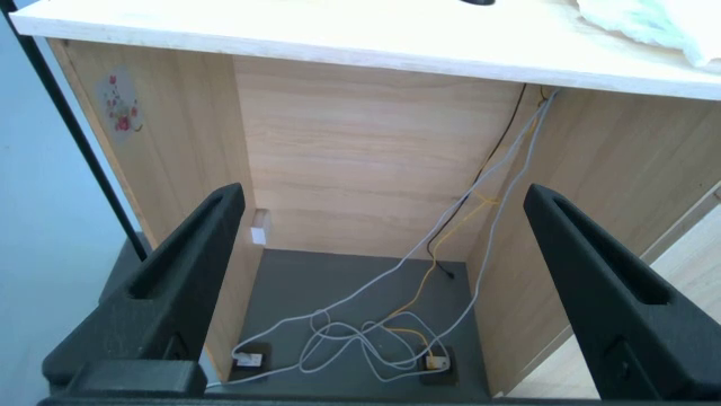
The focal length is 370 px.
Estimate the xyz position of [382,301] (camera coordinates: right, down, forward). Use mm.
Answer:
(76, 298, 1256)

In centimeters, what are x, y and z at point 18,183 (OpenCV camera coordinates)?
(-115.6, -9.8, 128.3)

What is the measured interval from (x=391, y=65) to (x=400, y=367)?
3.229 ft

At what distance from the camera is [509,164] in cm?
105.0

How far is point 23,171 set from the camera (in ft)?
4.25

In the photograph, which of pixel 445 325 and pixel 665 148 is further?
pixel 445 325

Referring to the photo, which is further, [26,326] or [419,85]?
[26,326]

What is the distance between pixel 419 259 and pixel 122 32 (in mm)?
1160

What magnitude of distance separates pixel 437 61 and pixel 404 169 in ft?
2.43

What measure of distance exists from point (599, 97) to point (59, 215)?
5.428ft

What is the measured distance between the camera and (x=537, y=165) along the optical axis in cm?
92.5

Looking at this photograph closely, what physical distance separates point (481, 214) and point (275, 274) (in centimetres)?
71.4

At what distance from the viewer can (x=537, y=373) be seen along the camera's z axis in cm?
90.1

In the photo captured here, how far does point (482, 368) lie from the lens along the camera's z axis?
1146 mm

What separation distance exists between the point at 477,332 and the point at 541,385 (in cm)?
28.4

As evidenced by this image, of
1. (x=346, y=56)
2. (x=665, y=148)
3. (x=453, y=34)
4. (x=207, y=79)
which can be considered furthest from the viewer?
(x=207, y=79)

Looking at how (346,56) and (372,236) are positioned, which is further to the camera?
(372,236)

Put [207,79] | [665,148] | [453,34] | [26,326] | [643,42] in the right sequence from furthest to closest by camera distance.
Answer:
[26,326]
[207,79]
[665,148]
[643,42]
[453,34]

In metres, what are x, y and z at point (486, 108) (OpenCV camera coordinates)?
(0.315, -0.256, 0.939)

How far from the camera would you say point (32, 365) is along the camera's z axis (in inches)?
42.90

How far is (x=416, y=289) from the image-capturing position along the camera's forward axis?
50.92 inches

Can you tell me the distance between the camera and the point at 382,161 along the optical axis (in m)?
1.07

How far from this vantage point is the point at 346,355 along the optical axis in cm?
114.1
